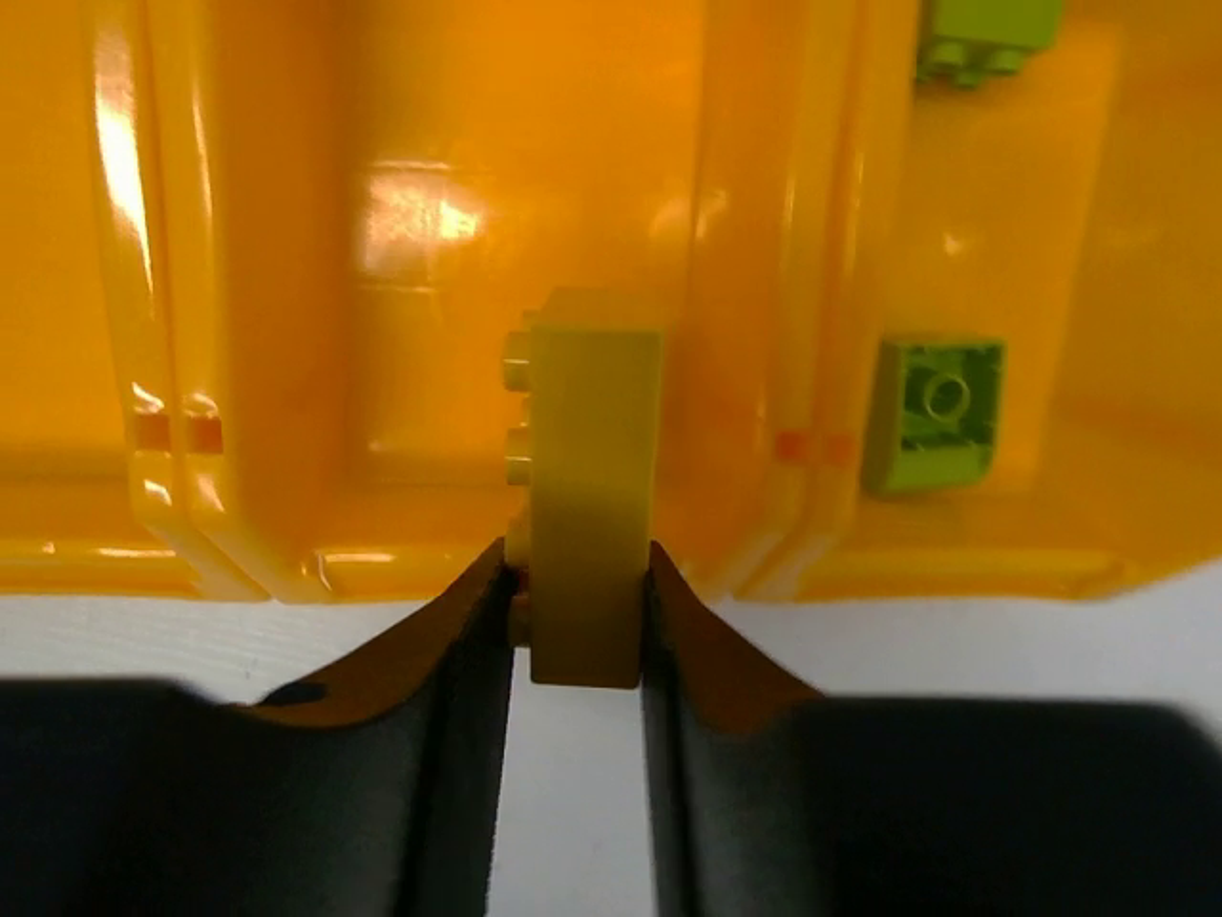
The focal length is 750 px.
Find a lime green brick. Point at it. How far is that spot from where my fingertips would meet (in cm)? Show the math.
Where the fingertips would meet: pixel (578, 552), depth ≈ 14.9 cm
Lime green brick: pixel (930, 438), depth ≈ 21.1 cm
Ahead = object depth - fingertip depth = 21.1 - 14.9 = 6.2 cm
Right of the fingertips ≈ 9.7 cm
Down from the fingertips ≈ -2.5 cm
Distance = √(ahead² + right² + down²) = √(6.2² + 9.7² + (-2.5)²) = 11.8 cm
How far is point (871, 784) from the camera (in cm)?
3.2
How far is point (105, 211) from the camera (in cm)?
12.6
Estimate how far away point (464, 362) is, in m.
0.21
